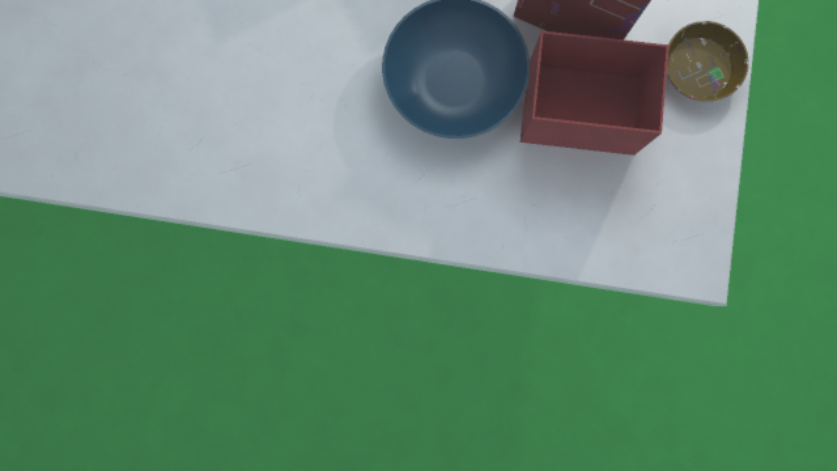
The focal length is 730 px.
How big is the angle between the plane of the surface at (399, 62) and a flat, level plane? 48 degrees
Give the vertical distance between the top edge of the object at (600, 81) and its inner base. 85 millimetres
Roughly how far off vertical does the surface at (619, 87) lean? 90 degrees
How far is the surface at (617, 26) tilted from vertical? 0 degrees
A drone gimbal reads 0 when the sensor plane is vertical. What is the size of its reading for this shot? 83 degrees
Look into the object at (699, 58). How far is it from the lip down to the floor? 19 millimetres
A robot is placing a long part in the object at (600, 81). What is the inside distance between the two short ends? 113 millimetres
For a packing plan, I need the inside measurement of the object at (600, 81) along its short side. 79 millimetres
